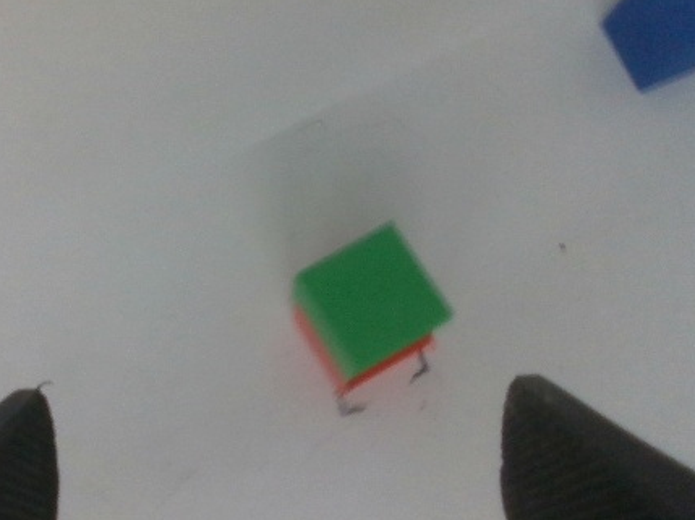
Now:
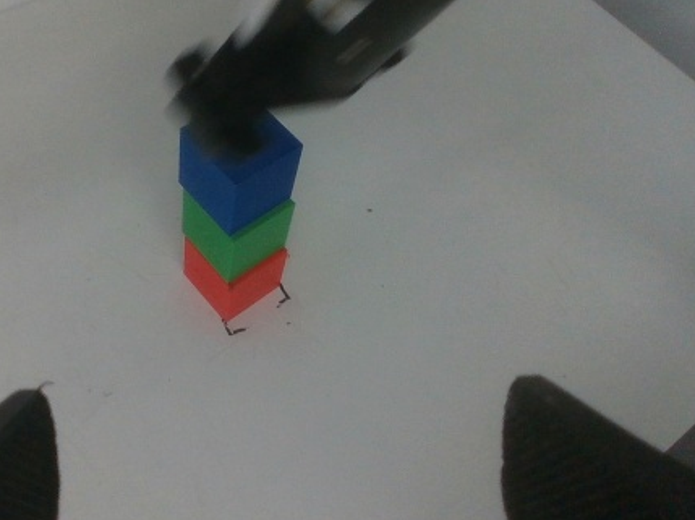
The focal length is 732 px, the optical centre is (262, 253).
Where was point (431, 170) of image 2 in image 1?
[656, 191]
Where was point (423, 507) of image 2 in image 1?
out of view
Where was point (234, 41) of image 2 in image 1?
moved
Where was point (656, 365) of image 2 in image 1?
out of view
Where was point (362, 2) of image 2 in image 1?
moved
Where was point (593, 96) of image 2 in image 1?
out of view
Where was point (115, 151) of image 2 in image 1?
[222, 130]
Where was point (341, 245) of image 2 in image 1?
[507, 298]
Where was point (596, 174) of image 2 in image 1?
out of view
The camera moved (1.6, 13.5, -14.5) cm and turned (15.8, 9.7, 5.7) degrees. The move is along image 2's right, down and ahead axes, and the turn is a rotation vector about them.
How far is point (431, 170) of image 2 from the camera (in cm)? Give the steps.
Match in image 1: (656, 191)
Lens distortion: small
Without the rotation = (656, 191) rotated by (-15.8, -9.7, -5.7) degrees = (513, 361)
Parallax in y = 361 − 170 = 191 px
Pixels from centre = 361 − 253 = 108 px
Depth = (focal length × move down − pixels from centre × move ahead) ÷ parallax = (732 × 13.5 − 108 × (-14.5)) ÷ 191 = (9882 − (-1566)) ÷ 191 = 11448 ÷ 191 = 59.9 cm
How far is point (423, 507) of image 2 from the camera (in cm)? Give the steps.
Match in image 1: out of view, so can't triangulate
Estimated depth ≈ 45.7 cm
